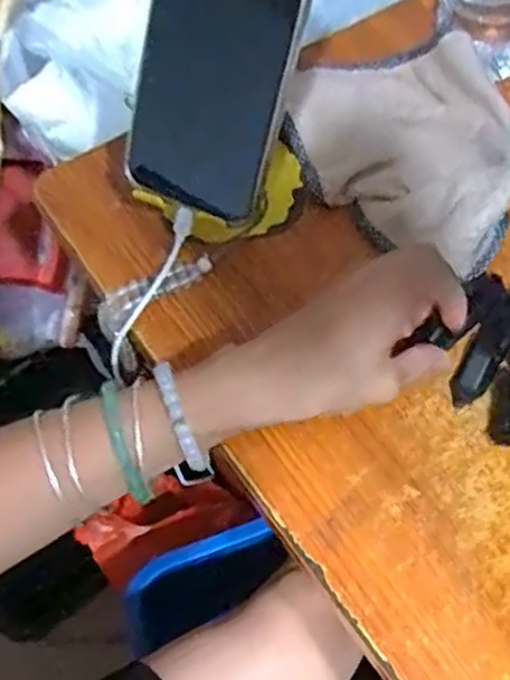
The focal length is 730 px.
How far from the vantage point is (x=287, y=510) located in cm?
36.8

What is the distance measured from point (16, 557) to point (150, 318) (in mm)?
154

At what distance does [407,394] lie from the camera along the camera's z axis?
396mm

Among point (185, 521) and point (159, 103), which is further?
point (185, 521)

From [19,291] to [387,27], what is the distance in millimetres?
491

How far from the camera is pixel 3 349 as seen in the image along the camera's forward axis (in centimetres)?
84.6

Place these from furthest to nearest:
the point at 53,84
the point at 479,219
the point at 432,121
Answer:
the point at 53,84
the point at 432,121
the point at 479,219

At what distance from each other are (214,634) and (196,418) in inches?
9.00

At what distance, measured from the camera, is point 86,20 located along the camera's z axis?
814 millimetres

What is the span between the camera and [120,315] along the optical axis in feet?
1.459

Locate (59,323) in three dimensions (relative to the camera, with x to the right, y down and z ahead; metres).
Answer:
(-0.187, -0.012, 0.759)

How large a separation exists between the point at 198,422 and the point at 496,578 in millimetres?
164

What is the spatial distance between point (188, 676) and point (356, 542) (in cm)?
19.9

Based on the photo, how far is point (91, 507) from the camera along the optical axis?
35.9 cm

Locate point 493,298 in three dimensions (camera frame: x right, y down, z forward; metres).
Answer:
(0.141, -0.024, 0.423)

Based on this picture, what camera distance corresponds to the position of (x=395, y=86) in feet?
1.702

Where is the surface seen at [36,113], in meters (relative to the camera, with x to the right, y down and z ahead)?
(-0.152, -0.158, 0.576)

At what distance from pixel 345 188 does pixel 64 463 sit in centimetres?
23.6

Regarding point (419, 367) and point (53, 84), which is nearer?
point (419, 367)

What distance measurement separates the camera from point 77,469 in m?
0.349

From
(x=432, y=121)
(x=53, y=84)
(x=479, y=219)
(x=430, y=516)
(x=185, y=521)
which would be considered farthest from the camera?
(x=185, y=521)

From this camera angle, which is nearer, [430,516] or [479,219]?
[430,516]

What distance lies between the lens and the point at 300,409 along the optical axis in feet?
1.150
